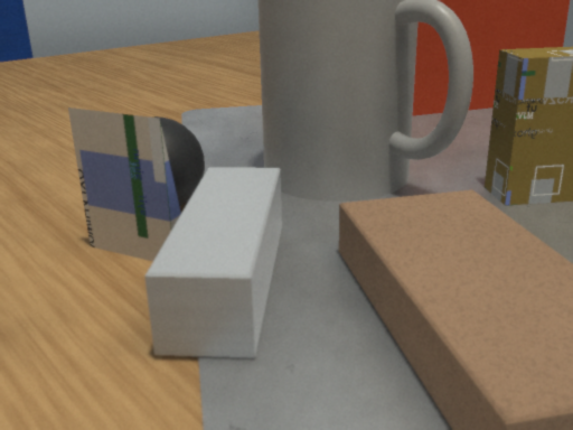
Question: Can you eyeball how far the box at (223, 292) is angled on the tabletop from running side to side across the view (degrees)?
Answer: 85

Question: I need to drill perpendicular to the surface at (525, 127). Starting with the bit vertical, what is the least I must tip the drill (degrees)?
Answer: 90

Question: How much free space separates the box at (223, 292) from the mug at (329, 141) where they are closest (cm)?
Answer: 3.7

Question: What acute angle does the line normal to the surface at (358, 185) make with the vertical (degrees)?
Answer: 90

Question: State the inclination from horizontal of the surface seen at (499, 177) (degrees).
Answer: 90

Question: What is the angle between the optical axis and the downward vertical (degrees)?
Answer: 67

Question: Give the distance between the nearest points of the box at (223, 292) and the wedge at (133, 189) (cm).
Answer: 0.5

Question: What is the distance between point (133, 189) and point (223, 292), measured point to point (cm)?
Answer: 7.9

